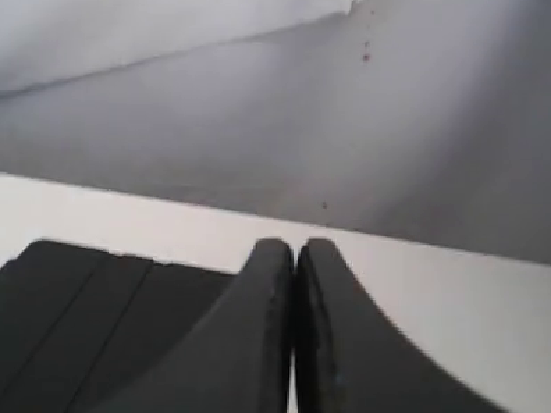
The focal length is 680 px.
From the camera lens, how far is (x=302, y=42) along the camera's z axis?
0.957 metres

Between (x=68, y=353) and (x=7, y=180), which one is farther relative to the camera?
(x=7, y=180)

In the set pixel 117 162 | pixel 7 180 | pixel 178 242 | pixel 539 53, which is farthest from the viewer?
pixel 117 162

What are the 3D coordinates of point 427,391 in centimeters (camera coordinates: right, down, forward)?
(1.5, 1.9, 7.2)

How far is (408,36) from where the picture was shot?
0.947m

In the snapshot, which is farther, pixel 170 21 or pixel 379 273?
pixel 170 21

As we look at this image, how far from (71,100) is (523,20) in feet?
2.160

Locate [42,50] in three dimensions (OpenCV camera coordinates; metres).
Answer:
(-0.334, -0.224, 0.975)

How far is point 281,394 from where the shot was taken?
0.077 m

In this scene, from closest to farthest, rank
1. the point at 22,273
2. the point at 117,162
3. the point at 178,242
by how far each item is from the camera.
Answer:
the point at 22,273, the point at 178,242, the point at 117,162

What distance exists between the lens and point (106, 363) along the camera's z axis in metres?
0.459

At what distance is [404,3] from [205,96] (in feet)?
1.033

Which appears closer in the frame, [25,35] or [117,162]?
[25,35]

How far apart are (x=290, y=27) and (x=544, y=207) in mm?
479

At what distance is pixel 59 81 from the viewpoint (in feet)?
3.269

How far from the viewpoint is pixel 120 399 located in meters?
0.070

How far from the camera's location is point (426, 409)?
0.222ft

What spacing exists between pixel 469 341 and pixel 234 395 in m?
0.593

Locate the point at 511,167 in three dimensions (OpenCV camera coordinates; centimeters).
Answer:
(35.4, -5.9, 102.8)

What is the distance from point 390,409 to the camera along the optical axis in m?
0.068

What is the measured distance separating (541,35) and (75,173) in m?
0.716

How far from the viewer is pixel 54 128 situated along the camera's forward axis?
1.031 metres

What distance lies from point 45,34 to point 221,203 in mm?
361
